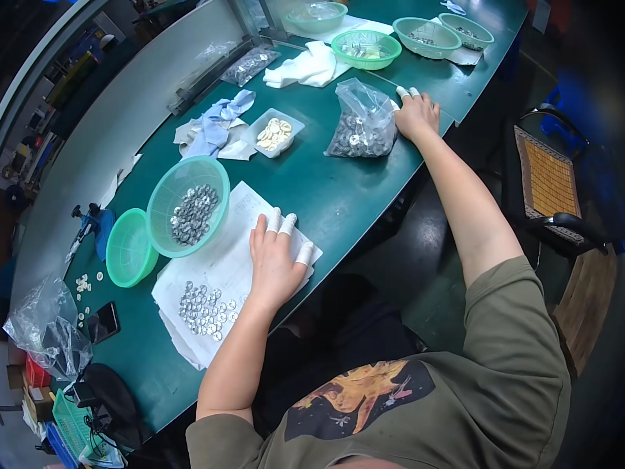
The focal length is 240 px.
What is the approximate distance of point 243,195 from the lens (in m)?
0.423

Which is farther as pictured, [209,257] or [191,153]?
[191,153]

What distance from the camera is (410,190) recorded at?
0.882m

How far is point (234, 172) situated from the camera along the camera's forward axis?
1.457 feet

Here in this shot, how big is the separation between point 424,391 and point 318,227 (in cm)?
28.5

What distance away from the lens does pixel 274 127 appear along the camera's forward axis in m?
0.432

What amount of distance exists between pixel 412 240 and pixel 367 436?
1.018 meters

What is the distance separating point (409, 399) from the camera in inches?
8.03

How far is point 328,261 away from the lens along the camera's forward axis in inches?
14.55

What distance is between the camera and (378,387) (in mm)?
256

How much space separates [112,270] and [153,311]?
0.438 ft

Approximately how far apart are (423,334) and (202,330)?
3.171 ft

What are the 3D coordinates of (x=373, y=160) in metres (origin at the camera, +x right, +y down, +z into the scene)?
(0.110, -0.130, 0.404)

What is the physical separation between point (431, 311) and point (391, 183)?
0.860 metres

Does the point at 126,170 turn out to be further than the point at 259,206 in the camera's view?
Yes

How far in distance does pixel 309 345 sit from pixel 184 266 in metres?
0.425

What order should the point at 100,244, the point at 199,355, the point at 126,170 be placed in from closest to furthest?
the point at 199,355
the point at 100,244
the point at 126,170

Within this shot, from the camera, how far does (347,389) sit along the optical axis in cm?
29.2

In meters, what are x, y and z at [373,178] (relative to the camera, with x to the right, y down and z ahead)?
(0.104, -0.095, 0.397)

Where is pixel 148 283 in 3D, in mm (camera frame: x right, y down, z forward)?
(-338, 102, 409)

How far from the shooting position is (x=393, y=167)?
399 mm

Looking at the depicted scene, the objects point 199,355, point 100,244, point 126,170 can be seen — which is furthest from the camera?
point 126,170

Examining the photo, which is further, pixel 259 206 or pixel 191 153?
pixel 191 153
